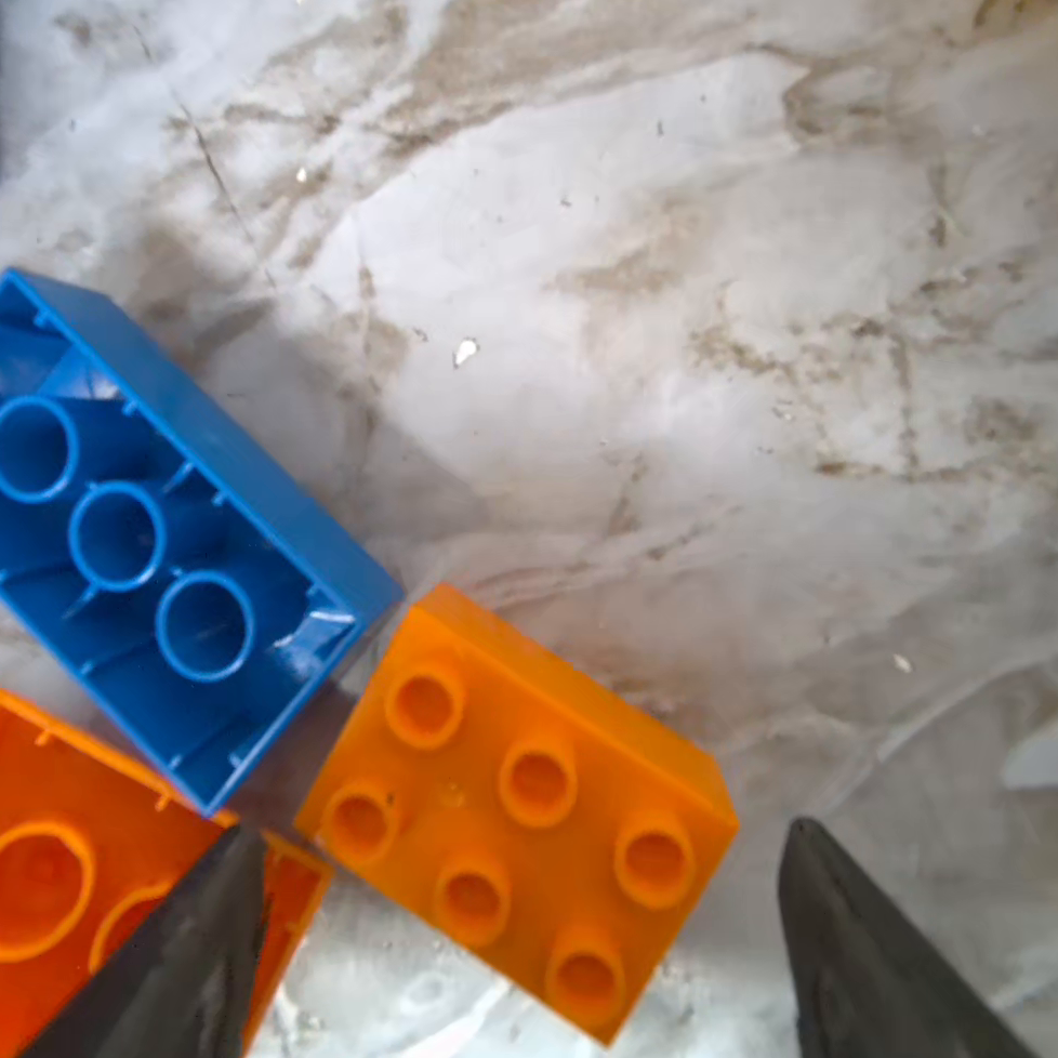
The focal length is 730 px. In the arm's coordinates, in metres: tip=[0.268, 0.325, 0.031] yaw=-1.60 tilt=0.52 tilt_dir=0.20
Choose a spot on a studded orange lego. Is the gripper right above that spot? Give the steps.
Studded orange lego: pixel (519, 814)
Spot straight below the gripper: (527, 864)
Gap right in the image ≈ 0.000 m
Gap up in the image ≈ 0.010 m
Image right, in the arm's axes = (cos(yaw), sin(yaw)) = (cos(-1.60), sin(-1.60)) = (-0.029, -1.000)
Image up, in the arm's axes = (-sin(yaw), cos(yaw)) = (1.000, -0.029)
Move = gap right * image right + gap up * image up = 0.000 * (-0.029, -1.000) + 0.010 * (1.000, -0.029) = (0.010, 0.000) m
New position = tip + move = (0.268, 0.325) + (0.010, 0.000) = (0.278, 0.325) m
Distance to move = sqrt(0.010^2 + 0.000^2) = 0.010 m
Lined up (within 0.02 m)? 0.010 < 0.02, so yes
